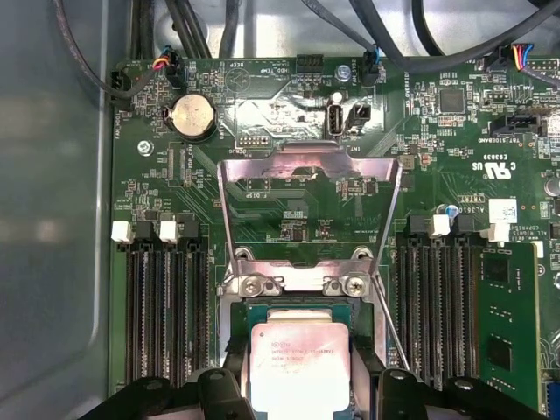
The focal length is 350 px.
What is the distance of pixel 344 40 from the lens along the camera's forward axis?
181mm

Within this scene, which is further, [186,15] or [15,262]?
[186,15]

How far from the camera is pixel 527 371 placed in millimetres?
128

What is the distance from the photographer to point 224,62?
16.7cm

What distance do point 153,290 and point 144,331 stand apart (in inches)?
0.74

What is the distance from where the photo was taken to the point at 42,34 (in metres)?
0.121

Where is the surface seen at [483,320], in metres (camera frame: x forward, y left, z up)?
(0.148, -0.089, -0.046)

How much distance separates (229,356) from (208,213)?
6.4 centimetres

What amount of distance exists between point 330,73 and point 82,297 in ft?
0.493

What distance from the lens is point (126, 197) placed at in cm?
16.4

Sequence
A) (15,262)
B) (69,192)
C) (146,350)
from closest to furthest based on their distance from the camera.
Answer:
(15,262), (69,192), (146,350)

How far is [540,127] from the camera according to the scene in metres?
0.162

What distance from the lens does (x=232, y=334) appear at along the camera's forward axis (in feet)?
0.520

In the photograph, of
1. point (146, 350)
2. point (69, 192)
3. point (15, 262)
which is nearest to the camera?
point (15, 262)

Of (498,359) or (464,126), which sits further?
(464,126)

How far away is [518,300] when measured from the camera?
13.2 centimetres

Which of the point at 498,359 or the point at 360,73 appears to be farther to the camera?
the point at 360,73

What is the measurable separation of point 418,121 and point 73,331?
0.580ft

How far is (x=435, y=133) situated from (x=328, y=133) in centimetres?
5.2

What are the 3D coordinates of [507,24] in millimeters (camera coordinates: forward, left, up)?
(179, -120, 99)

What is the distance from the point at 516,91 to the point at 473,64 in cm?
2.4

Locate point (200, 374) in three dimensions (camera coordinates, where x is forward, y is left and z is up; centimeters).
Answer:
(11.4, 2.6, -5.3)

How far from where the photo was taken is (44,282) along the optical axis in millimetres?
122
